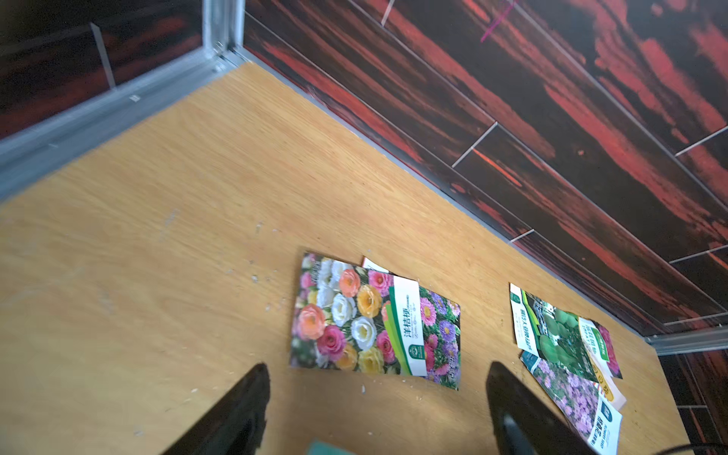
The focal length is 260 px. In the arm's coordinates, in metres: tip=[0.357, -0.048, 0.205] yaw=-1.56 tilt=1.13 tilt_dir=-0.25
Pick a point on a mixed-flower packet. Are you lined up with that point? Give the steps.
Mixed-flower packet: pixel (372, 323)
Going straight down, the gripper lands at: (270, 399)
Error right in the picture ~ 0.108 m
Error up in the picture ~ 0.079 m
Picture right, in the arm's axes = (cos(yaw), sin(yaw)) = (cos(-1.56), sin(-1.56)) = (0.011, -1.000)
Picture up, in the arm's axes = (-sin(yaw), cos(yaw)) = (1.000, 0.011)
Move = error right * picture right + error up * picture up = 0.108 * (0.011, -1.000) + 0.079 * (1.000, 0.011) = (0.080, -0.107) m
Target = tip + move = (0.357, -0.048) + (0.080, -0.107) = (0.437, -0.155) m
Distance to move = sqrt(0.080**2 + (-0.107)**2) = 0.134 m
Lined up (within 0.02 m)? 0.134 >= 0.02, so no
